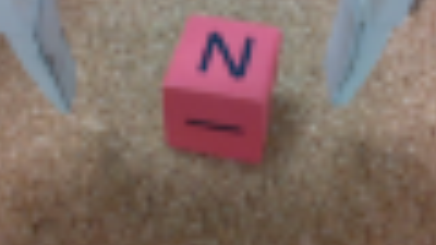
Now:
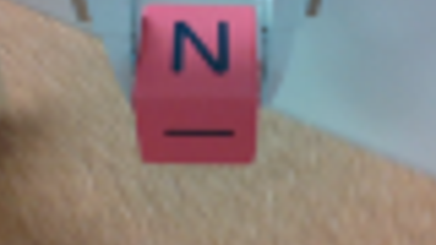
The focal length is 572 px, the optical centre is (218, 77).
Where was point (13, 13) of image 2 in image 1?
out of view
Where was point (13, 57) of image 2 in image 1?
out of view
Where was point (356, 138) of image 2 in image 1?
out of view
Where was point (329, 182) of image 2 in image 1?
out of view
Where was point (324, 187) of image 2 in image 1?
out of view
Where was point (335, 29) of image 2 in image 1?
out of view
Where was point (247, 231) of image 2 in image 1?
out of view
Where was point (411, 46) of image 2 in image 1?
out of view
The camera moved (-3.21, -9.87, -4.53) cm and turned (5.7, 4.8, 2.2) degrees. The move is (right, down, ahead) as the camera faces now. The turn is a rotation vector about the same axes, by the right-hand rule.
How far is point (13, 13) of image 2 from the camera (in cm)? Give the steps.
Match in image 1: out of view, so can't triangulate
Estimated depth ≈ 43.7 cm
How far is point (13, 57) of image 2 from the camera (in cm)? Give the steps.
Match in image 1: out of view, so can't triangulate
Estimated depth ≈ 40.3 cm
